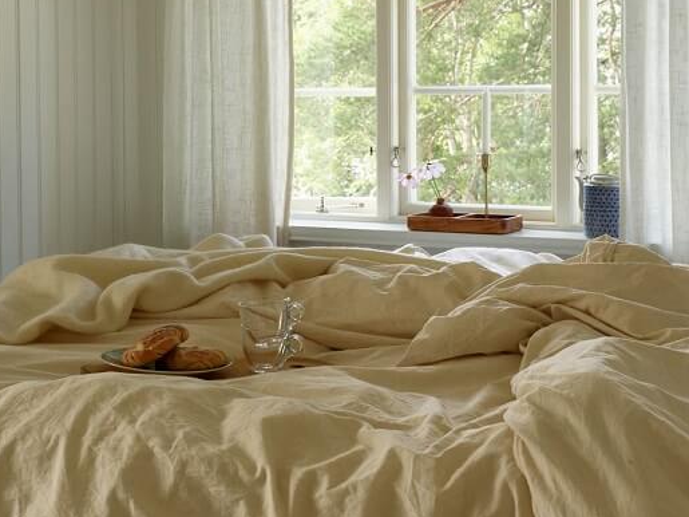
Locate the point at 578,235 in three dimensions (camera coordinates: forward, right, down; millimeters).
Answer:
(4182, 731, -77)

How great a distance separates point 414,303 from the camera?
100 inches

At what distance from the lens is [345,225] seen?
4441mm

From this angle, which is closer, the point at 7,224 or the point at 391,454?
the point at 391,454

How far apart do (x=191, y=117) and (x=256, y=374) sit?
7.93 feet

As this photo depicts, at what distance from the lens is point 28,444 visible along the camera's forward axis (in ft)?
6.16

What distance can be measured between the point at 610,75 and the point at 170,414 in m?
2.68

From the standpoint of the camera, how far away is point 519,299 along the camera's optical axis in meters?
2.34

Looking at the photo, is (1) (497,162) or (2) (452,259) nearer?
(2) (452,259)

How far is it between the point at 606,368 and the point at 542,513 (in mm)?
289

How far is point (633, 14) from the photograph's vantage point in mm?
3817

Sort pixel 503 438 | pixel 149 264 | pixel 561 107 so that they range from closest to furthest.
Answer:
1. pixel 503 438
2. pixel 149 264
3. pixel 561 107

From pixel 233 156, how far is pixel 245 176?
3.4 inches

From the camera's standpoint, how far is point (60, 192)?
4.51 meters

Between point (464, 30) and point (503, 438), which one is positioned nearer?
point (503, 438)

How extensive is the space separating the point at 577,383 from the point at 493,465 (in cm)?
15

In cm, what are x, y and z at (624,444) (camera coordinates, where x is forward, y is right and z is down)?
(156, 32, 21)

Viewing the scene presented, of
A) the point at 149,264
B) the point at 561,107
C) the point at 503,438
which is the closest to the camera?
the point at 503,438

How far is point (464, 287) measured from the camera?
8.45 feet

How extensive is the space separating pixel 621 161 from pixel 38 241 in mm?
1934

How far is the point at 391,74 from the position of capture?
14.7 feet

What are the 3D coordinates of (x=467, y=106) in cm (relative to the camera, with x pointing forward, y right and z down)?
(441, 41, -51)

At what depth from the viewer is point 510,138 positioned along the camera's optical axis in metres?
4.35
